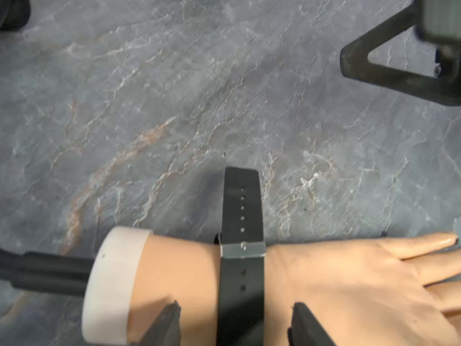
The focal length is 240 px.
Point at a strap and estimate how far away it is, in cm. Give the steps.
Location: (242, 242)
Edge pixels: (220, 281), (263, 283)
Apparent size = sqrt((263 - 220)^2 + (283 - 281)^2) = 43 px
Physical size: about 1.9 cm
Depth = focal length * physical size / apparent size = 240 * 1.9 / 43 = 10.6 cm
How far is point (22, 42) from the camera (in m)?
0.187
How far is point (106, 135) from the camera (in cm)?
17.1
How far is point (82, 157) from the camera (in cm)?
16.1
